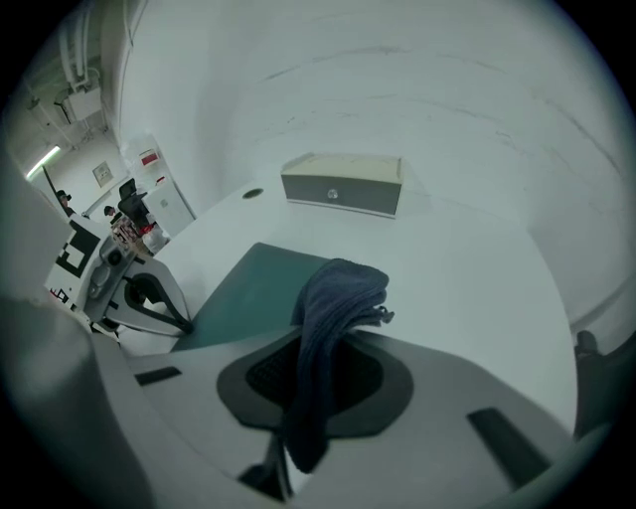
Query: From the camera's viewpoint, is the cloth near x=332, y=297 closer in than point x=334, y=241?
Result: Yes
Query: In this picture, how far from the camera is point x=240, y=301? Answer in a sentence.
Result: The distance between the camera and point x=240, y=301 comes out to 16.1cm.
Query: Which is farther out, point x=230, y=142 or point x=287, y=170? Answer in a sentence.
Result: Between point x=287, y=170 and point x=230, y=142, the one that lies farther from the camera is point x=230, y=142.
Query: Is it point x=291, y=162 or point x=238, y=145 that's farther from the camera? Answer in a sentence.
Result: In terms of distance to the camera, between point x=291, y=162 and point x=238, y=145 the larger belongs to point x=238, y=145.
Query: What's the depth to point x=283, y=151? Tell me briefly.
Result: Point x=283, y=151 sits 37.6cm from the camera.
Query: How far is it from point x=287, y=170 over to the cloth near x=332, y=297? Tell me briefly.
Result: The distance from point x=287, y=170 to the cloth near x=332, y=297 is 29.0cm.
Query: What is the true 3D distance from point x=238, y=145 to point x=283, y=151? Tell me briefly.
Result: A string stretched from point x=238, y=145 to point x=283, y=151 would measure 19.4cm.
